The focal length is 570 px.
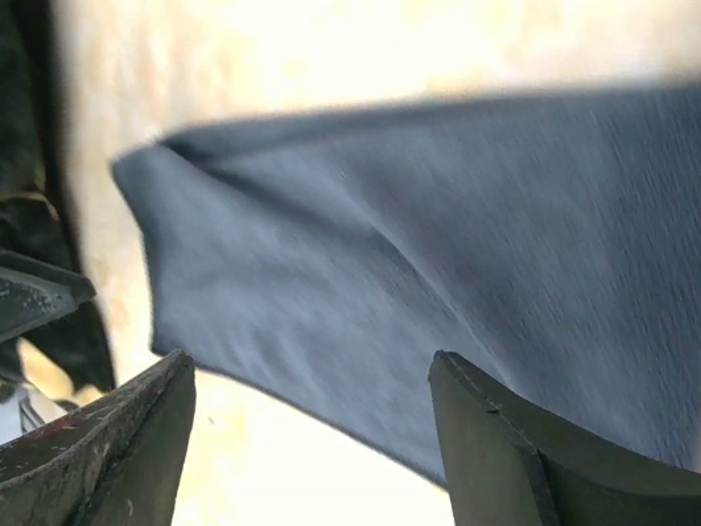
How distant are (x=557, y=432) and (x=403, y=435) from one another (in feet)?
0.557

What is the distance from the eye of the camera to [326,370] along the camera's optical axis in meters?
0.287

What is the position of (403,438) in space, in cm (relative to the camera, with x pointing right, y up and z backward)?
(2.3, -7.8, -25.2)

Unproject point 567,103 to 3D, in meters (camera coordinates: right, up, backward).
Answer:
(0.069, 0.051, -0.187)

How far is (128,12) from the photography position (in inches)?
16.22

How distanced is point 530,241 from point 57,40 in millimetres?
512

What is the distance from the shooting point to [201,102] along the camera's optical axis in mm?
350

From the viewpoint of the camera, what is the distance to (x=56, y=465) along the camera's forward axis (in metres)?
0.073

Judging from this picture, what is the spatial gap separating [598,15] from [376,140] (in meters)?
0.098

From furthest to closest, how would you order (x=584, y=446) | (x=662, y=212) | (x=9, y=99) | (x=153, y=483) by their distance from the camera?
(x=9, y=99) → (x=662, y=212) → (x=153, y=483) → (x=584, y=446)

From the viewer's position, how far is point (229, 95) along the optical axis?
32.7 centimetres

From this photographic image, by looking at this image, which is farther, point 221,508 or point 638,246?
point 221,508

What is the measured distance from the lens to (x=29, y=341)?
0.506m

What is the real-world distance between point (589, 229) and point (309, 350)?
158 mm

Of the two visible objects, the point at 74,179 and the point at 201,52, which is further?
the point at 74,179

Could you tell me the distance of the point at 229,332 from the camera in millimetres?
338

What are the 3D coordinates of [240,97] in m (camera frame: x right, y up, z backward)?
(-0.061, 0.092, -0.320)

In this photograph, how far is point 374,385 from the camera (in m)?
0.264

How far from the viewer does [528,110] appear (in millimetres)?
196

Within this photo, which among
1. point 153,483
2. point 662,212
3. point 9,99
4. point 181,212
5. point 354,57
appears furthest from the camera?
point 9,99

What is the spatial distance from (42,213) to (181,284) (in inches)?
9.59

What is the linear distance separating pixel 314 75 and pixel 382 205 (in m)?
0.074

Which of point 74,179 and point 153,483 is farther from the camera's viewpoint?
point 74,179
